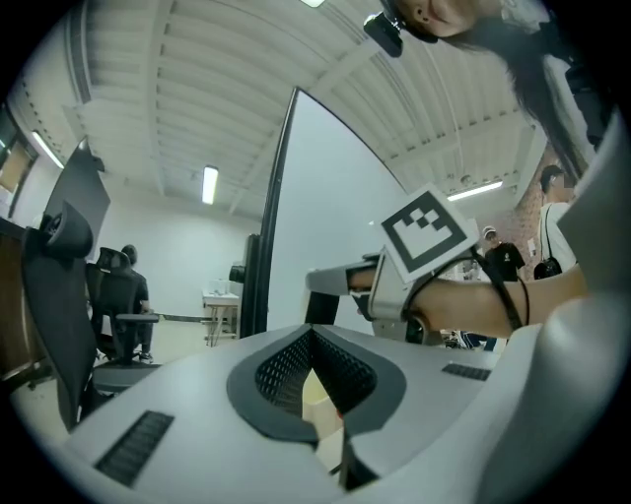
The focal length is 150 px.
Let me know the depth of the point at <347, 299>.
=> Roughly 46.4cm.
